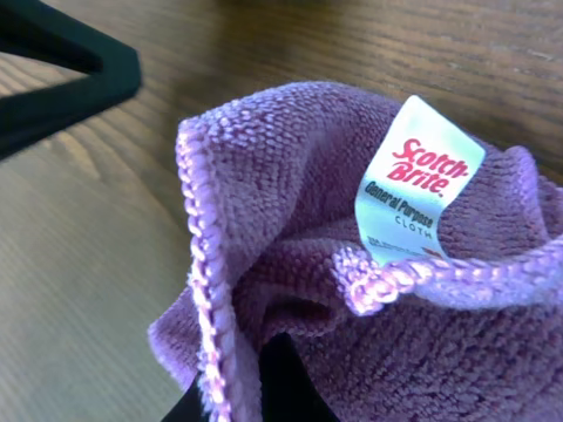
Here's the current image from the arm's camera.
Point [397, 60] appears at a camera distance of 181 millimetres.
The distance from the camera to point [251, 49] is 214 millimetres.
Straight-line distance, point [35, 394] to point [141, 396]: 76 millimetres.
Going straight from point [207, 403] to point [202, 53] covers 213 millimetres.
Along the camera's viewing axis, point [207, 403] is 61 millimetres out.
